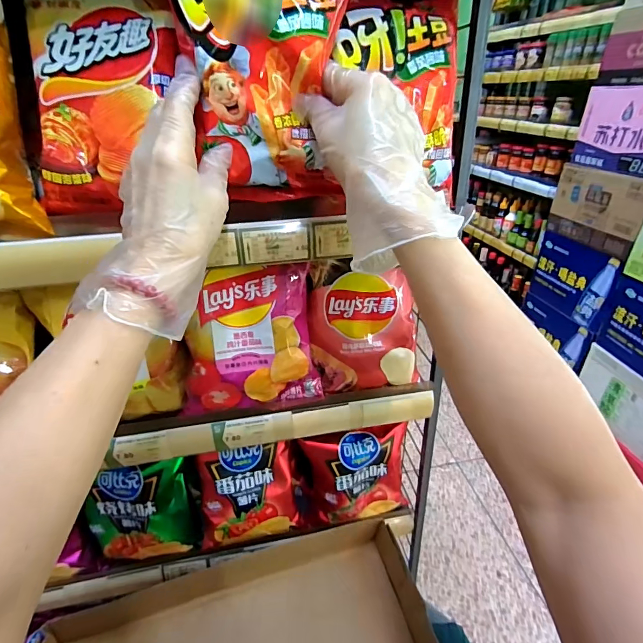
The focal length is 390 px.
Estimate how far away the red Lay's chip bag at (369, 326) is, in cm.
44.7
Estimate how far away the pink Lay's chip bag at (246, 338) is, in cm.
43.1
